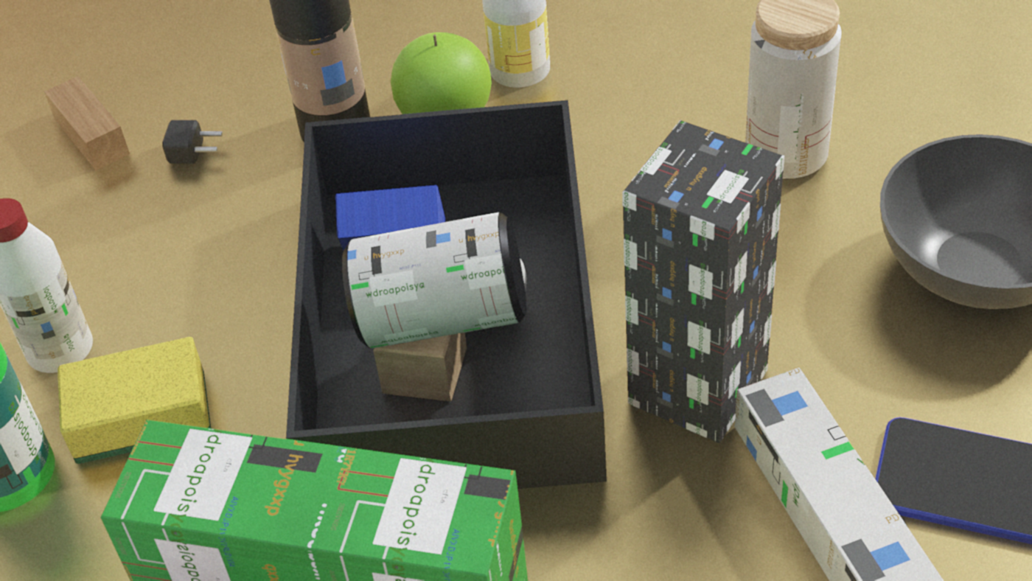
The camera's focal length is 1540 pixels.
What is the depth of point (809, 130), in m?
1.158
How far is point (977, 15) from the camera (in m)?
1.319
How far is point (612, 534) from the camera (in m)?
0.990
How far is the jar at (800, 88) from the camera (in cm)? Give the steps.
True span ~ 6.3 cm
Opposite edges: (748, 86), (835, 90)
Span in pixels = sqrt((835 - 748)**2 + (90 - 86)**2) = 87 px
Depth = focal length * true span / span in pixels = 1540 * 6.3 / 87 = 111.5 cm
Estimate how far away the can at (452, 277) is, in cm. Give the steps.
True span ~ 11.5 cm
Opposite edges: (346, 297), (520, 265)
Span in pixels = sqrt((520 - 346)**2 + (297 - 265)**2) = 177 px
Depth = focal length * true span / span in pixels = 1540 * 11.5 / 177 = 100.1 cm
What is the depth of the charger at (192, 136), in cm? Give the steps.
True span ~ 3.6 cm
Opposite edges: (192, 119), (192, 163)
Span in pixels = 163 - 119 = 44 px
Depth = focal length * true span / span in pixels = 1540 * 3.6 / 44 = 126.0 cm
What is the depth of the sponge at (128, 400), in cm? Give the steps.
True span ~ 9.8 cm
Opposite edges: (60, 416), (205, 384)
Span in pixels = sqrt((205 - 60)**2 + (416 - 384)**2) = 148 px
Depth = focal length * true span / span in pixels = 1540 * 9.8 / 148 = 102.0 cm
